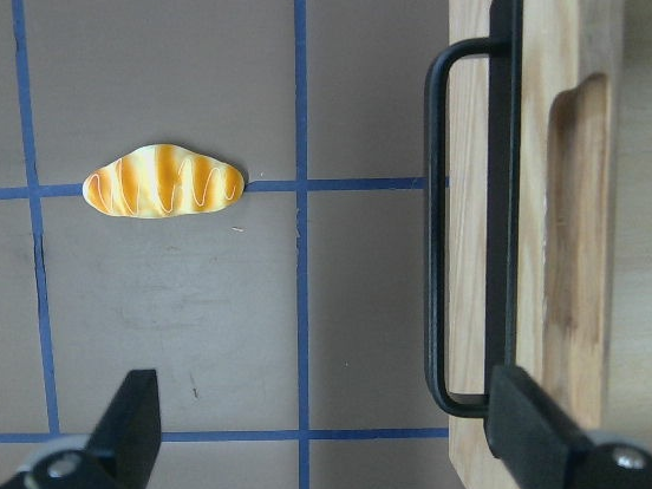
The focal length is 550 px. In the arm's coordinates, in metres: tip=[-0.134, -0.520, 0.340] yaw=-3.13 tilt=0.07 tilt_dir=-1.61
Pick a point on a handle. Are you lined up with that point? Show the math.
Handle: at (502, 45)
Where the gripper would land: (305, 233)
Error right in the picture ≈ 0.078 m
Error up in the picture ≈ 0.108 m
Picture right, in the arm's axes = (cos(yaw), sin(yaw)) = (cos(-3.13), sin(-3.13)) = (-1.000, -0.012)
Picture up, in the arm's axes = (-sin(yaw), cos(yaw)) = (0.012, -1.000)
Move = error right × picture right + error up × picture up = 0.078 × (-1.000, -0.012) + 0.108 × (0.012, -1.000) = (-0.077, -0.109) m
New position = tip + move = (-0.134, -0.520) + (-0.077, -0.109) = (-0.211, -0.629) m
Distance to move = √((-0.077)² + (-0.109)²) = 0.133 m
Lined up (within 0.02 m)? 0.133 ≥ 0.02, so no
